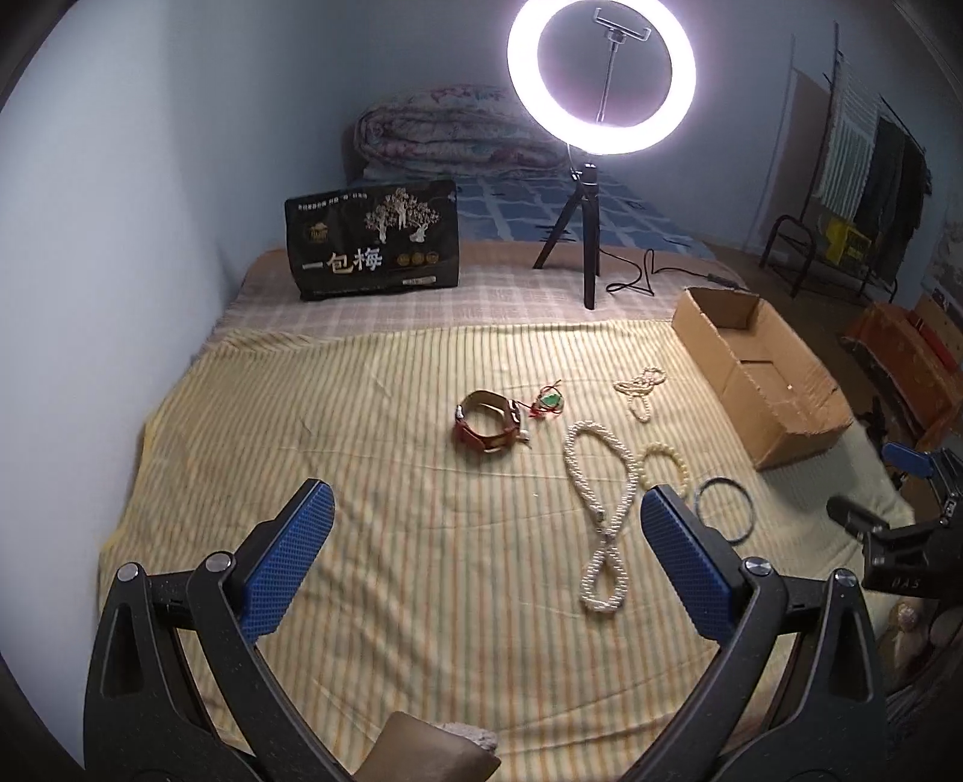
Estimate the brown leather watch at <476, 400>'s real width, not how big it looks in the image. Report lengths in inches. Answer in JSON.
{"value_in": 2.3}
I need to know which of the black tripod at <587, 180> and the striped cloth at <439, 606> is farther from the camera. Answer in JSON.
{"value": "black tripod"}
What's the straight distance from the brown leather watch at <476, 400> over to the black tripod at <587, 180> (inches)? Answer in JSON.
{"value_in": 13.2}
What's the z-distance of the brown leather watch at <476, 400> from the camera (inches)? Answer in JSON.
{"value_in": 13.6}
